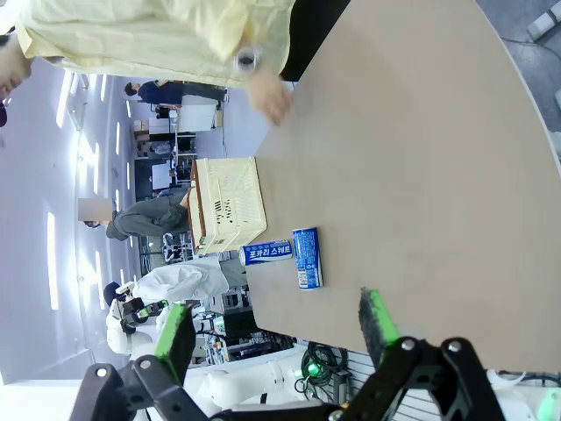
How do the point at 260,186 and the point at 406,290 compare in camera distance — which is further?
the point at 260,186

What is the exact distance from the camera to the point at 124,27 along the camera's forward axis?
1.740 ft

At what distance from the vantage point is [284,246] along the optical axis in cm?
82.4

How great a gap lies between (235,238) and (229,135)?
3100 millimetres

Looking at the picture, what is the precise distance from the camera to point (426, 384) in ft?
0.31

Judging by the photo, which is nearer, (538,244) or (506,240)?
(538,244)

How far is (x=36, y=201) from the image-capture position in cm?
271.7

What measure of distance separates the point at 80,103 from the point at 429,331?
5.25m

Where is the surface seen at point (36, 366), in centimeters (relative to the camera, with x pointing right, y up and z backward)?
(-221.5, -135.4, -201.4)

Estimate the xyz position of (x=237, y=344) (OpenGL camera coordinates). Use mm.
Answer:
(-501, -1481, -3455)

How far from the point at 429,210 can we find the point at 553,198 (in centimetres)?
17.6

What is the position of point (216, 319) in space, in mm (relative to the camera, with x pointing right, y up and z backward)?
(-641, -1041, -3048)

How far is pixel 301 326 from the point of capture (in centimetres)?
81.4

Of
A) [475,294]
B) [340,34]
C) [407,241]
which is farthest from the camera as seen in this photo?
[340,34]

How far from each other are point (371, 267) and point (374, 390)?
0.45 m

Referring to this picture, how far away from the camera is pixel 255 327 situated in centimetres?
304.6

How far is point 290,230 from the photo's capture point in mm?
824

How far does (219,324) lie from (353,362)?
242.1cm

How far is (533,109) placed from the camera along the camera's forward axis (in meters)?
0.23

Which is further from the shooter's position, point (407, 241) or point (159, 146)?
point (159, 146)

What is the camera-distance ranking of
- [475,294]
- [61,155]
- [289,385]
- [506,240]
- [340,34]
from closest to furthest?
1. [506,240]
2. [475,294]
3. [340,34]
4. [289,385]
5. [61,155]

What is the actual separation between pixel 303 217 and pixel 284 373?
0.60m

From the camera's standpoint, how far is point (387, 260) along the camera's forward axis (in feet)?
1.54
